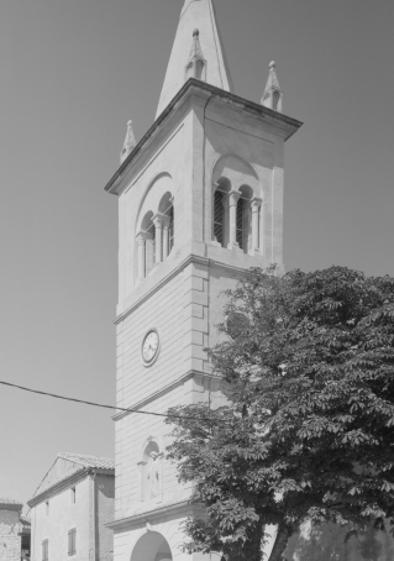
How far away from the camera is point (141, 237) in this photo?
31562 mm

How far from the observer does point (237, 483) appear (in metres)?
20.0

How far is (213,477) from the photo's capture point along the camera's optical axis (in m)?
20.2

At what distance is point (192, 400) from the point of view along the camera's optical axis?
83.6 ft

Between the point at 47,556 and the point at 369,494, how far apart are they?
89.3ft

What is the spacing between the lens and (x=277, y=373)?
20787mm

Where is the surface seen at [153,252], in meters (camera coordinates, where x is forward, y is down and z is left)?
(31.37, -0.94, 1.47)

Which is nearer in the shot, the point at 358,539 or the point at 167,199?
the point at 358,539

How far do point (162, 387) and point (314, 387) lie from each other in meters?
8.77

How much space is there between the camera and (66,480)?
40.5 m

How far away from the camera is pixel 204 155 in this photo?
94.4 ft

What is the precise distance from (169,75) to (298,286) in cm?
1513

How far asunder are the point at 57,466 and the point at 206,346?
1970 cm

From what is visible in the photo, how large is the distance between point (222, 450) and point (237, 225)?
1184 centimetres

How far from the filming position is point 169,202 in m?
30.2

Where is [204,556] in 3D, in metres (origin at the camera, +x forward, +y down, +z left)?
(24.43, 7.48, -0.20)

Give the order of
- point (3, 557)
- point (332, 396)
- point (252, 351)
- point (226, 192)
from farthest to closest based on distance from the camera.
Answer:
point (3, 557)
point (226, 192)
point (252, 351)
point (332, 396)

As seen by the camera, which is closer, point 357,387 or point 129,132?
point 357,387

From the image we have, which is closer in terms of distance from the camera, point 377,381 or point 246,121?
point 377,381

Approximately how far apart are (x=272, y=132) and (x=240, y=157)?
1.82m

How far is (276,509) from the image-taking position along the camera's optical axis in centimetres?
2034

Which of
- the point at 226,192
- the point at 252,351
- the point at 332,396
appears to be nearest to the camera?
the point at 332,396

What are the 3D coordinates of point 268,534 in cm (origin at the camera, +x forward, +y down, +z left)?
(2286, 642, -182)
